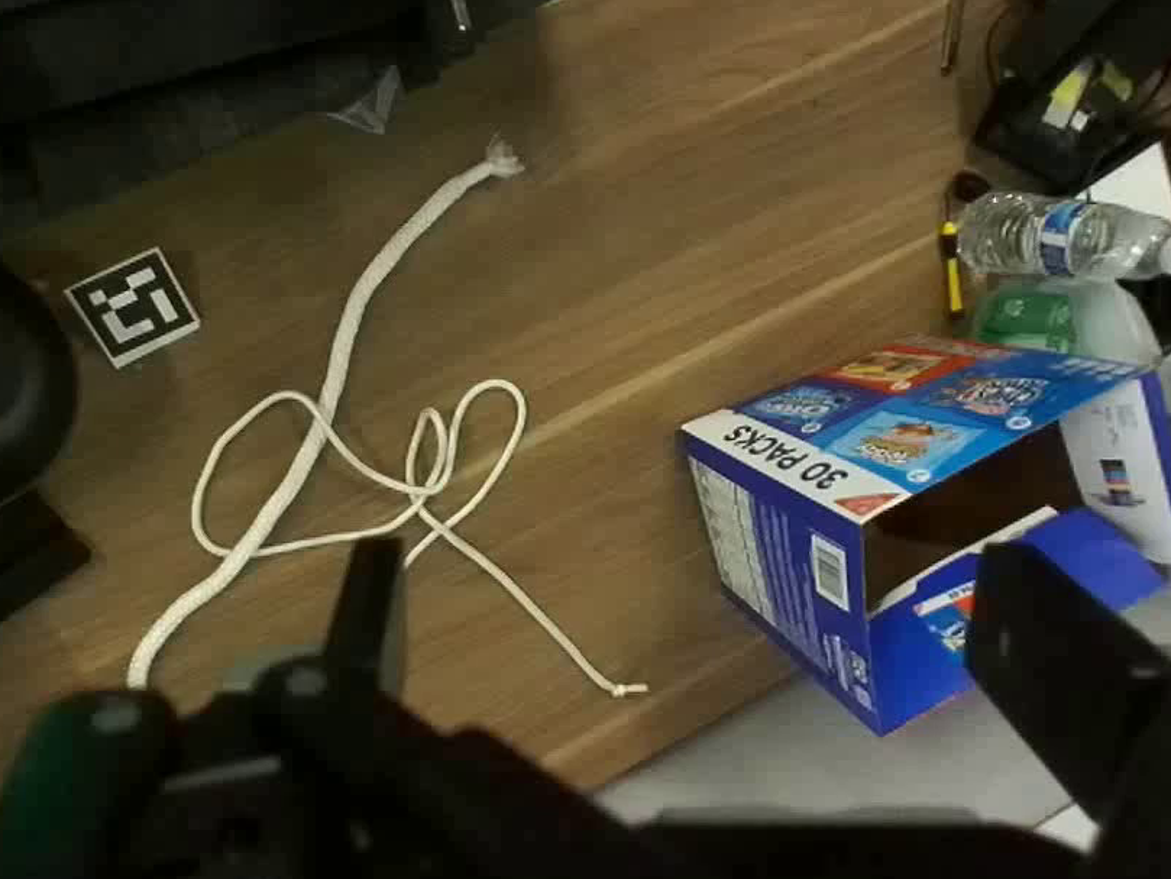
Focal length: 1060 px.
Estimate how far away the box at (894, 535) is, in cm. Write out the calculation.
True size: about 33.2 cm
Edges: (733, 597), (1169, 432)
Apparent size = sqrt((1169 - 733)^2 + (597 - 432)^2) = 466 px
Depth = focal length * true size / apparent size = 1060 * 33.2 / 466 = 75.5 cm
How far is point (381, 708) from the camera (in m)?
0.111
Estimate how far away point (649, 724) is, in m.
0.937
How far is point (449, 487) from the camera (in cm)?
83.1
